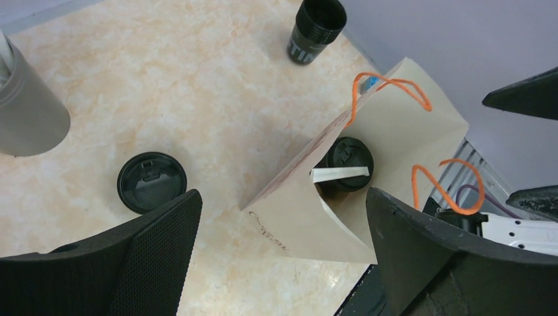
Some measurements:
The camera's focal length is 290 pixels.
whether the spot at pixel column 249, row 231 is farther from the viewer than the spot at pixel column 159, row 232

Yes

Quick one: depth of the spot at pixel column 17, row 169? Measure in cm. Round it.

40 cm

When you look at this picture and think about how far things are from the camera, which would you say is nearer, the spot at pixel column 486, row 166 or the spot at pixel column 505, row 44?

The spot at pixel column 505, row 44

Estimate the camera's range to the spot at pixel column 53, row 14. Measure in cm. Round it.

49 cm

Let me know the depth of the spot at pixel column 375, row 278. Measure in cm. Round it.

53 cm

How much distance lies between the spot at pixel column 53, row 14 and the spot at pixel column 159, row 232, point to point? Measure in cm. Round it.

60 cm

